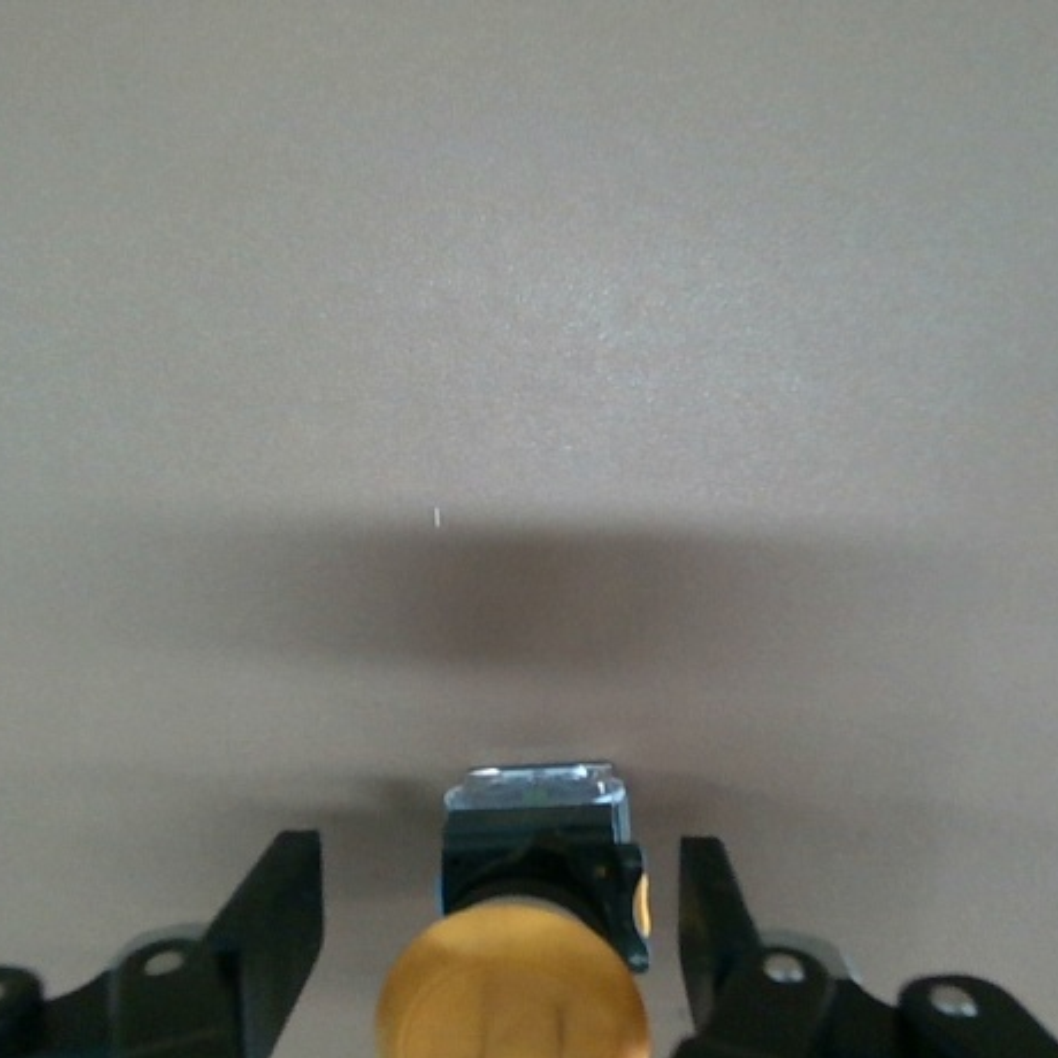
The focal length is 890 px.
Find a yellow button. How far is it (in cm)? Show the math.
Pixel: (509, 1006)
Edges: (380, 1003), (640, 1003)
Size in pixels = 640 − 380 = 260 px
Actual size ≈ 3.5 cm
Depth = focal length × actual size ÷ size in pixels = 890 × 3.5 ÷ 260 = 12.0 cm
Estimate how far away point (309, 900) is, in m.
0.15
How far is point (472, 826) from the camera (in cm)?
16.1
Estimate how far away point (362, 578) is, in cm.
19.4
